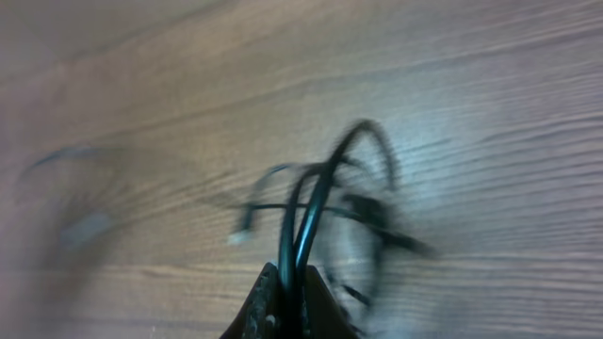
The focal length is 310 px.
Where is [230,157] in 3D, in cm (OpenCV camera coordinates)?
(-9.2, -1.4, 41.2)

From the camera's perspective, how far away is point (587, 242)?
273 mm

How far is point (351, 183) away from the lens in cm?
35.2

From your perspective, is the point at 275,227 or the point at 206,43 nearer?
the point at 275,227

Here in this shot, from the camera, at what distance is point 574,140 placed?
0.940ft

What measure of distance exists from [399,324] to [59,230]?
54.3 cm

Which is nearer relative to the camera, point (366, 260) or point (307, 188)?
point (366, 260)

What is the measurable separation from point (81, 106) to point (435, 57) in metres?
0.566

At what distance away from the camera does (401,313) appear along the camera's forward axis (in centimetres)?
31.7

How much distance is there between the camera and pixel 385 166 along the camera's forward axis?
342 millimetres

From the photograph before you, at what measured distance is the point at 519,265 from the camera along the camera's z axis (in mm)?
288

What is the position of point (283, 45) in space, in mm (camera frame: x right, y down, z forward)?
(-21, -164, 408)

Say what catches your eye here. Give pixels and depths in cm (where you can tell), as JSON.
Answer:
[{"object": "cables", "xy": [307, 217]}, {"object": "wooden table", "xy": [490, 86], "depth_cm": 31.7}]

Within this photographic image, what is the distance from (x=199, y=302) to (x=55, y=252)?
0.297 m

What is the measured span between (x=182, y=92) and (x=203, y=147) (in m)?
0.096

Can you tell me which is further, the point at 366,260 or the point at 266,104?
the point at 266,104

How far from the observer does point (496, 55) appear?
12.55 inches

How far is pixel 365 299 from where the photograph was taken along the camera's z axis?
0.331 meters
